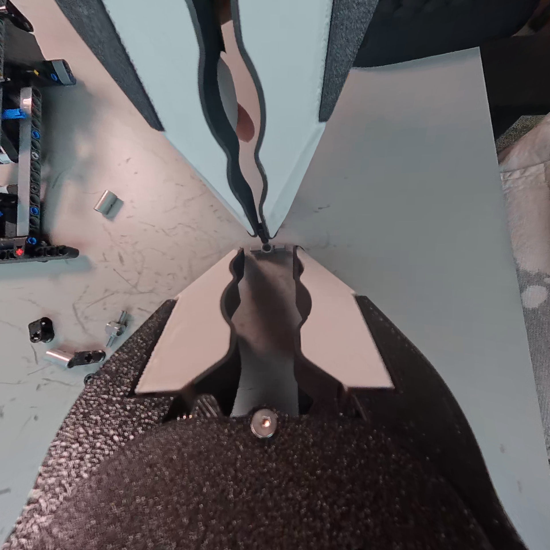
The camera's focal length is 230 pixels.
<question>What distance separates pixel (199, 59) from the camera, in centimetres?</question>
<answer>7.1 centimetres</answer>
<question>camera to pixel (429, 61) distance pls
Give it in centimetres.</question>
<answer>18.5 centimetres</answer>
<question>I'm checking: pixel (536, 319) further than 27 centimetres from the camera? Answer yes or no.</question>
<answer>no</answer>
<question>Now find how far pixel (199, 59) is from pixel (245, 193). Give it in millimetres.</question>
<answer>50 millimetres</answer>
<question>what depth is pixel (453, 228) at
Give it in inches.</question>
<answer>6.1 inches</answer>
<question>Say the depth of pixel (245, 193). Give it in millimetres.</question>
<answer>112 millimetres</answer>
